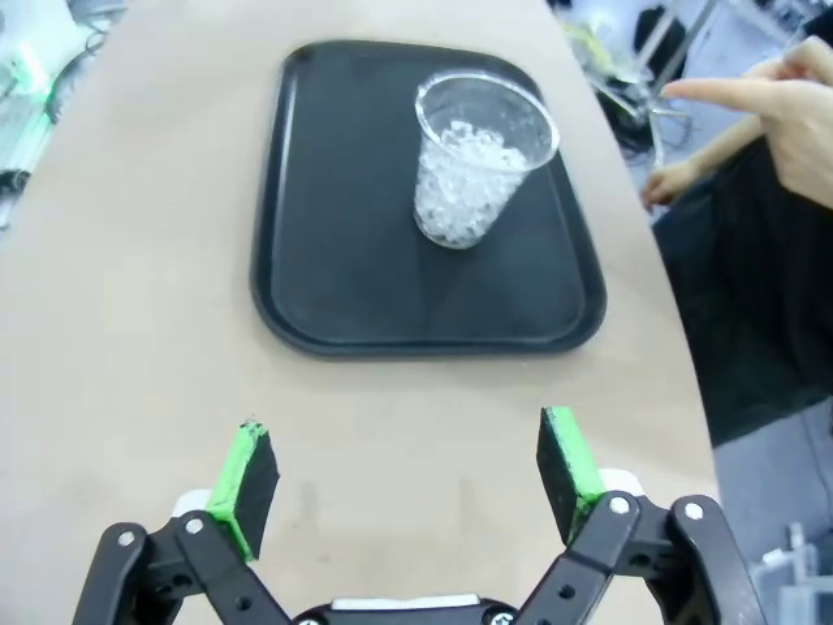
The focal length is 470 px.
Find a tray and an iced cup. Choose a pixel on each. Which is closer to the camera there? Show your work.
Tray: at (326, 261), depth ≈ 34.5 cm
Iced cup: at (474, 164), depth ≈ 28.6 cm
Comparison: 28.6 < 34.5
Closer: iced cup
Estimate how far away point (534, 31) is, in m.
0.551
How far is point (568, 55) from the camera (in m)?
0.545
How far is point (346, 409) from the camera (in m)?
0.298
